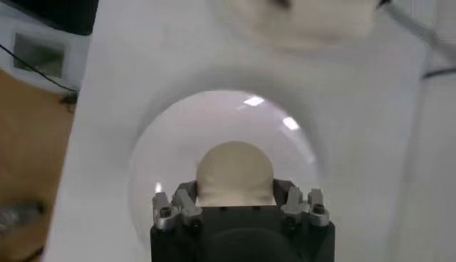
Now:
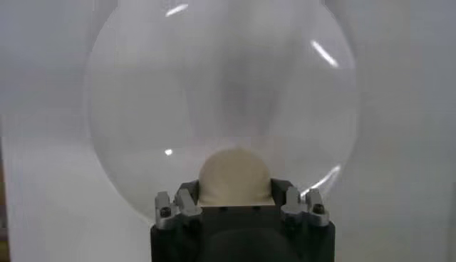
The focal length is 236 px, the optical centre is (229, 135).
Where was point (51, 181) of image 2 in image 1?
[109, 228]
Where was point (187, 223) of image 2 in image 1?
on the gripper
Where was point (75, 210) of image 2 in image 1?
[121, 251]
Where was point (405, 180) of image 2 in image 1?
out of view
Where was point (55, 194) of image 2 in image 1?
[110, 238]
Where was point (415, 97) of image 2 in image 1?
[369, 209]
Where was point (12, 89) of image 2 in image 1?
[100, 162]
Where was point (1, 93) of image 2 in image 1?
[92, 164]
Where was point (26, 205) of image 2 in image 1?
[89, 242]
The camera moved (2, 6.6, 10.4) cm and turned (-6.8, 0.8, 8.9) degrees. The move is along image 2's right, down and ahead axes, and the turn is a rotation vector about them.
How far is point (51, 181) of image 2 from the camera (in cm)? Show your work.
Same point in image 1: (109, 228)
Lens distortion: small
Corrected for the turn = (109, 228) rotated by (6.8, -0.8, -8.9) degrees = (123, 214)
Parallax in x = 123 − 51 = 72 px
Pixels from centre = 123 − 229 = -106 px
Depth = (focal length × move right − pixels from centre × move ahead) ÷ parallax = (236 × 2 − (-106) × 10.4) ÷ 72 = (472 − (-1102.4)) ÷ 72 = 1574.4 ÷ 72 = 21.9 cm
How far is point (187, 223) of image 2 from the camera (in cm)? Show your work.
Same point in image 1: it moves with the camera, so can't triangulate
Depth by eye ≈ 14.6 cm
